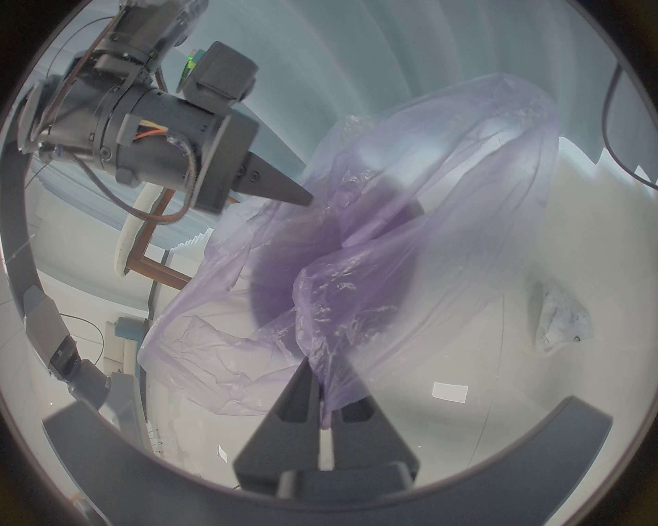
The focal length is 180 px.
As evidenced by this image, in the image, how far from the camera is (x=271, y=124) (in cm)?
34.1

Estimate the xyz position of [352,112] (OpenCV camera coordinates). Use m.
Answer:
(0.062, -0.380, 0.366)

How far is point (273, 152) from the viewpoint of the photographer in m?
0.487

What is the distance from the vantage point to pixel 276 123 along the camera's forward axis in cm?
34.0

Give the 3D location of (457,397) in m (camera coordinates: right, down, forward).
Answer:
(0.214, 0.223, 0.208)

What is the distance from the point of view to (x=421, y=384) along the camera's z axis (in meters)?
0.251

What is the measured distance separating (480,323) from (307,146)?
1.782 ft

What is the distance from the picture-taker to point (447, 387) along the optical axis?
0.225 meters

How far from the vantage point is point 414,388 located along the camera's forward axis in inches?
10.03

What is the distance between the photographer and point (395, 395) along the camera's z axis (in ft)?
0.874

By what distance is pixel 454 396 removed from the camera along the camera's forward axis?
213 mm

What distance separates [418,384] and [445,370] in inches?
2.04

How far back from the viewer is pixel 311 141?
1.334 ft

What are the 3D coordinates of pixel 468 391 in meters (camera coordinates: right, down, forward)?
(0.231, 0.211, 0.203)

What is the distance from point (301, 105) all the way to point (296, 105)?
0.49 inches
